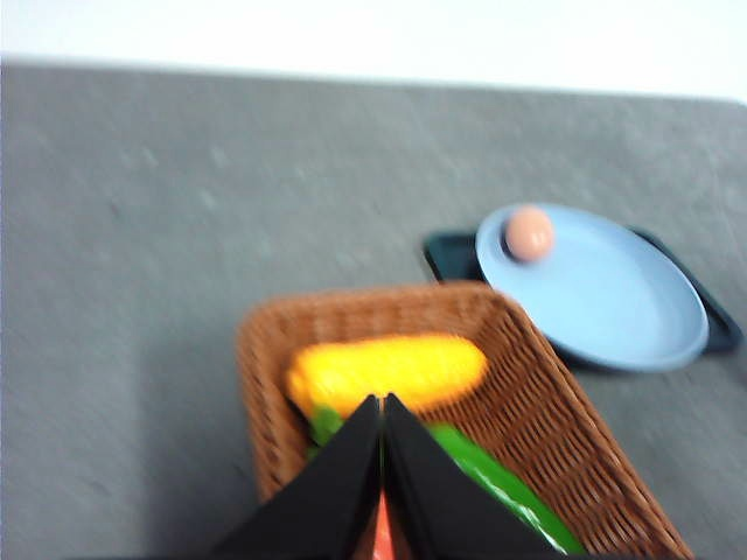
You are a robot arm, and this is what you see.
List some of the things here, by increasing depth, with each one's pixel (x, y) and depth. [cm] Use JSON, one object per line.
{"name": "yellow toy corn", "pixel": [431, 370], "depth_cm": 33.1}
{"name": "brown wicker basket", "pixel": [529, 411], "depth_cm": 34.6}
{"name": "orange ball", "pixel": [529, 236], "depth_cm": 49.3}
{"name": "black tray", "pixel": [451, 256], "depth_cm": 50.1}
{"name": "light blue plate", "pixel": [606, 296], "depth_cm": 50.4}

